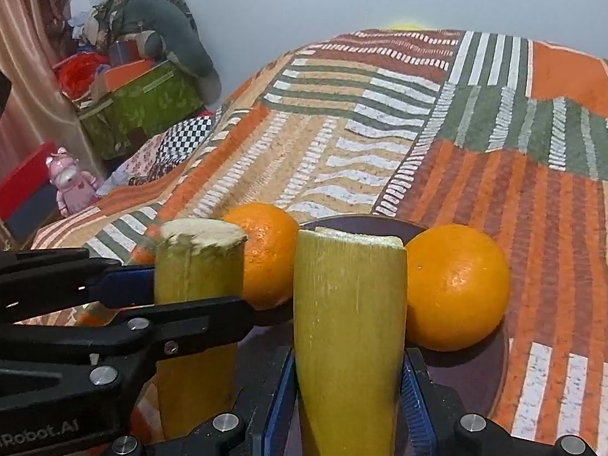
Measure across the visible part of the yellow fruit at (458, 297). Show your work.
True span ≈ 6.0 cm
Edge pixels: (457, 224), (459, 349)
Apparent span = √((459 − 457)² + (349 − 224)²) = 125 px
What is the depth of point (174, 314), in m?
0.102
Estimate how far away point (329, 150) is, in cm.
32.3
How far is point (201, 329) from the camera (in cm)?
10.4
